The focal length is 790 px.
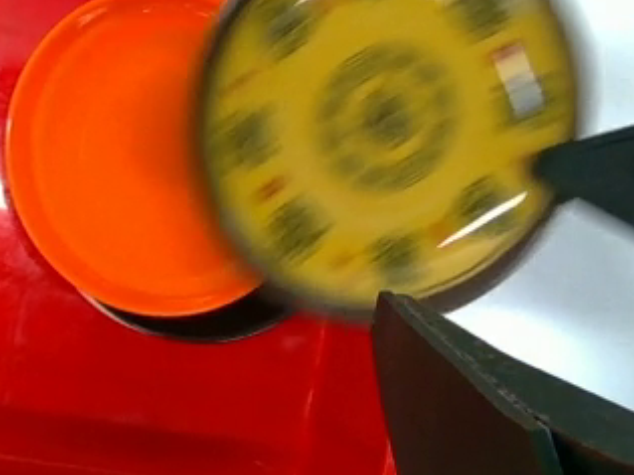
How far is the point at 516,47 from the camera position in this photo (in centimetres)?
30.6

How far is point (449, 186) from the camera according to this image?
1.036 ft

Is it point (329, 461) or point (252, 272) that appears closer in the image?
point (252, 272)

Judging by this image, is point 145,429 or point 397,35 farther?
point 145,429

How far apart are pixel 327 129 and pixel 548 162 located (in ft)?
0.273

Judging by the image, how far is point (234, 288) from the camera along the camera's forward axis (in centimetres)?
36.7

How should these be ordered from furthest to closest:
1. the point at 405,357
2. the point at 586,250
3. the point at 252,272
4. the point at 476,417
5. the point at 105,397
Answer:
the point at 586,250 > the point at 105,397 > the point at 252,272 > the point at 405,357 > the point at 476,417

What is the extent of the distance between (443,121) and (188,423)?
19.9 cm

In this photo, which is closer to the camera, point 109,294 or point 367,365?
point 109,294

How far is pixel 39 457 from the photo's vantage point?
36.8 centimetres

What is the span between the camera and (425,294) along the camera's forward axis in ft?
1.020

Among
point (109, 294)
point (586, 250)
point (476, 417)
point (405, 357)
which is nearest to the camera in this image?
point (476, 417)

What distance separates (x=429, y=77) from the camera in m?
0.307

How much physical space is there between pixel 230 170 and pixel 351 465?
0.575 feet

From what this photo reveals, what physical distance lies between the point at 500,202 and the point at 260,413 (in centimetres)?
17.5

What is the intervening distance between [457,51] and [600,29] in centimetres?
24.1

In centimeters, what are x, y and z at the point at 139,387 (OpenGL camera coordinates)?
(-8.9, -7.5, -38.9)

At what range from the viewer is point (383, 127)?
0.308 m

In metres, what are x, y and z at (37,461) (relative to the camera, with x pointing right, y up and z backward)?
(-0.134, -0.108, -0.367)

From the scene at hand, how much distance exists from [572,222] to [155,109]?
0.270 metres

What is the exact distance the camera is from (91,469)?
0.377 meters

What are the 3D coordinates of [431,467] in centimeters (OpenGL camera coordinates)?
(1.6, -3.3, -11.7)

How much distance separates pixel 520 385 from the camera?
0.100m
